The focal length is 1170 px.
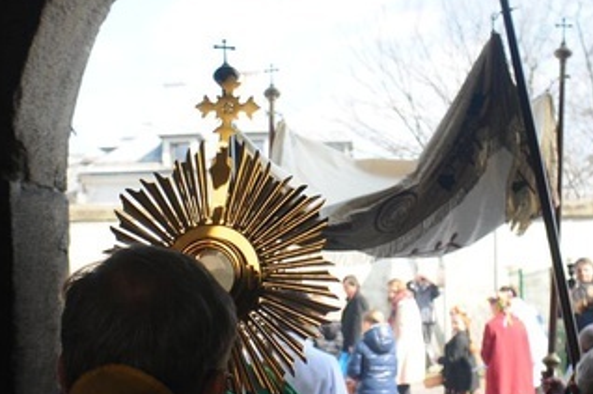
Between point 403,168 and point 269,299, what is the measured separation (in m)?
4.48

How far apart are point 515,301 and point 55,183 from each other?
23.0ft

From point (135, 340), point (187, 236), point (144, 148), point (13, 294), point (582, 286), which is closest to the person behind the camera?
point (135, 340)

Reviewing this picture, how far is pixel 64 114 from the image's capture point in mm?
4929

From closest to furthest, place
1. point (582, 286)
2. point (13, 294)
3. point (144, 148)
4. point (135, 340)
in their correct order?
point (135, 340) → point (13, 294) → point (582, 286) → point (144, 148)

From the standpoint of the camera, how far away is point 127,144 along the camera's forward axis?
3947 cm

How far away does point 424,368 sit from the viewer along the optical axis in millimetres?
12039

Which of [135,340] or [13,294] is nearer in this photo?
[135,340]

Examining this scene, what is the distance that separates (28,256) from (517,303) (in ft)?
23.9

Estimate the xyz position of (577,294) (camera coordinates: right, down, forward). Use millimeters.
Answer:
(2264, 786, 9444)

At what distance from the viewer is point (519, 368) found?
33.6 ft

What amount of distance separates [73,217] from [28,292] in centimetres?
1075

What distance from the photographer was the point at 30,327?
4.62 meters

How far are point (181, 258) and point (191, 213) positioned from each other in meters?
1.77

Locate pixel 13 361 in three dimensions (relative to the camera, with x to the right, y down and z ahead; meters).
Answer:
(-1.10, 0.64, 4.52)

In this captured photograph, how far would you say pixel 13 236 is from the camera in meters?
4.54

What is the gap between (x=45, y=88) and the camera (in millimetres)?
4730

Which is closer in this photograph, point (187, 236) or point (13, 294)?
point (187, 236)

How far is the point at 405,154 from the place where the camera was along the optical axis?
81.8ft

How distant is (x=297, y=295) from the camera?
3329 millimetres

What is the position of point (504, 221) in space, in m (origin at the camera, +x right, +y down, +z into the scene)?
(1.15, 0.14, 6.47)

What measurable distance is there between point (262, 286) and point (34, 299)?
168 centimetres

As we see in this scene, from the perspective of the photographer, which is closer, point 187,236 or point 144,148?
point 187,236
